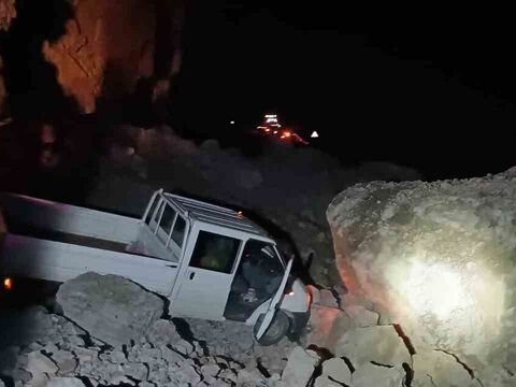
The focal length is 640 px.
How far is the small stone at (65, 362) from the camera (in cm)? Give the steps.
Opposite edges: (54, 372), (78, 363)
Physical span: about 28.2 cm
Apparent span = sqrt((78 - 54)^2 + (372 - 363)^2) = 26 px
Depth = focal length * physical span / apparent span = 640 * 28.2 / 26 = 694.2 cm
